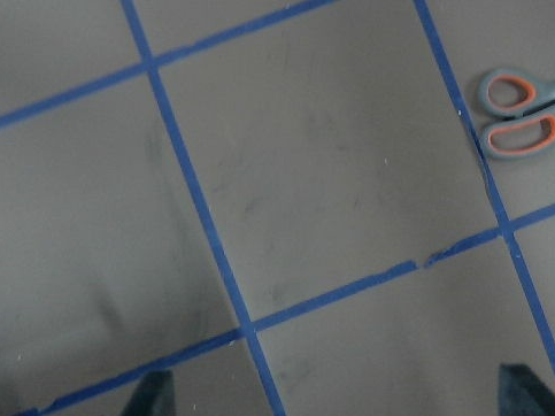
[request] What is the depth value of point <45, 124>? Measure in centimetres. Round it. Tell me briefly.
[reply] In this image, the depth of point <45, 124> is roughly 45 centimetres.
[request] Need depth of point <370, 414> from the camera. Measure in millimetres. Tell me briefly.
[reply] The estimated depth of point <370, 414> from the camera is 463 millimetres.
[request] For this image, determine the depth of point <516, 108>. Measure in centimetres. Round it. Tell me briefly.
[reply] The z-distance from the camera to point <516, 108> is 45 centimetres.
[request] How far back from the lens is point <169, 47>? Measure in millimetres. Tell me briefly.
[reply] Point <169, 47> sits 453 millimetres from the camera.
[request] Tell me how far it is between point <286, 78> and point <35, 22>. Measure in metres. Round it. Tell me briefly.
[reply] The estimated distance from point <35, 22> to point <286, 78> is 0.22 metres.
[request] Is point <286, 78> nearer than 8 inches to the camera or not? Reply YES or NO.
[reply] NO
